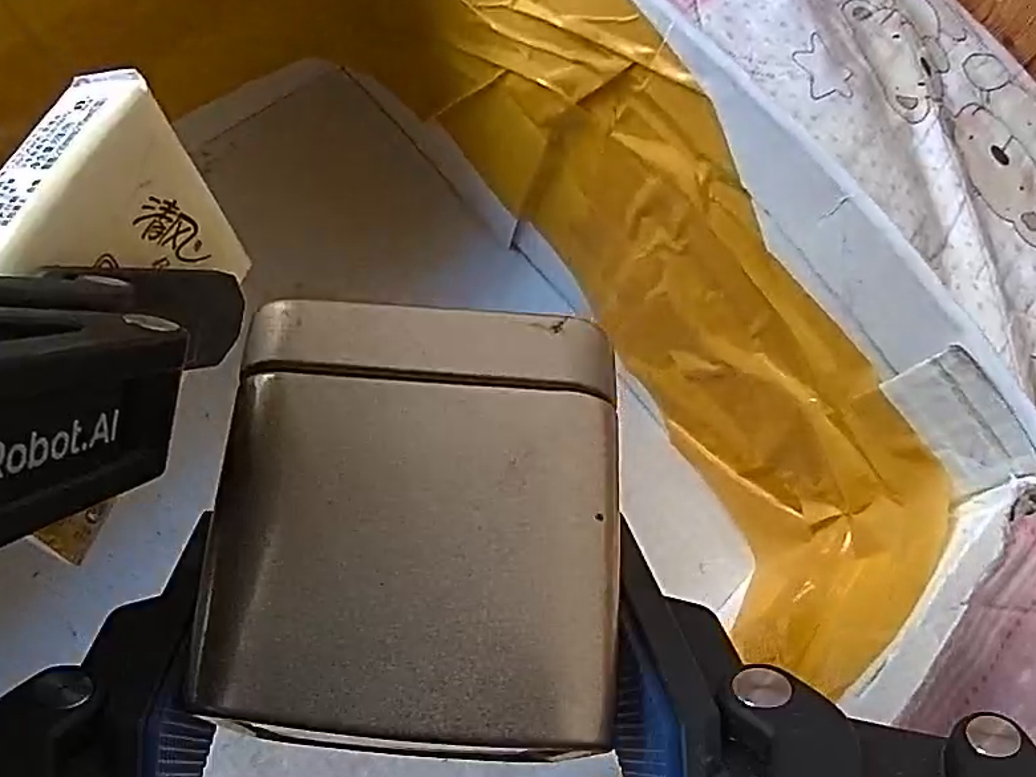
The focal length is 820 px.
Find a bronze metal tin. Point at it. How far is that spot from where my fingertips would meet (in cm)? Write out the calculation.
Where the fingertips would meet: pixel (416, 545), depth ~ 12.9 cm
Bronze metal tin: pixel (411, 550), depth ~ 8.3 cm
Ahead = object depth - fingertip depth = 8.3 - 12.9 = -4.6 cm
Right of the fingertips ~ -0.1 cm
Down from the fingertips ~ -1.2 cm
Straight-line distance = sqrt(ahead**2 + right**2 + down**2) = sqrt((-4.6)**2 + (-0.1)**2 + (-1.2)**2) = 4.8 cm
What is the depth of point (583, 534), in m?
0.08
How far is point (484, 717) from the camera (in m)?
0.07
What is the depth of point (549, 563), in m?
0.08
